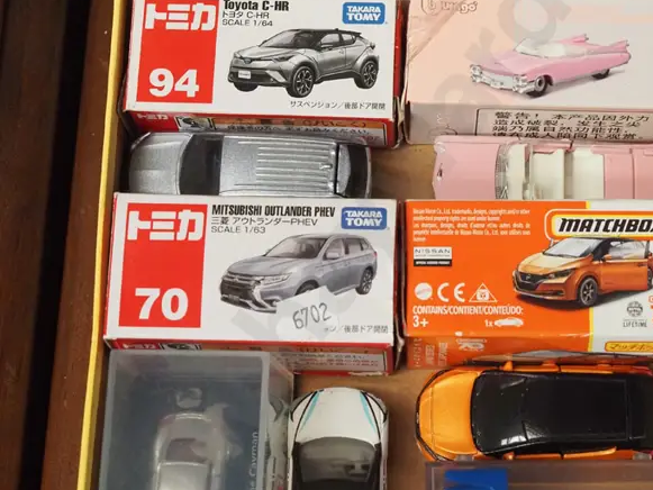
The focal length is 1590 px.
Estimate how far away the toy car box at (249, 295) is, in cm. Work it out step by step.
Edge pixels: (108, 278), (397, 288)
Real span ≈ 8.3 cm
Span in the image = √((397 - 108)² + (288 - 278)²) = 289 px
Distance from the camera = focal length × real span / span in the image = 1590 × 8.3 / 289 = 45.7 cm
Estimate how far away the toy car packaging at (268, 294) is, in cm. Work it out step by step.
Edge pixels: (107, 281), (397, 286)
Real span ≈ 8.3 cm
Span in the image = √((397 - 107)² + (286 - 281)²) = 290 px
Distance from the camera = focal length × real span / span in the image = 1590 × 8.3 / 290 = 45.5 cm
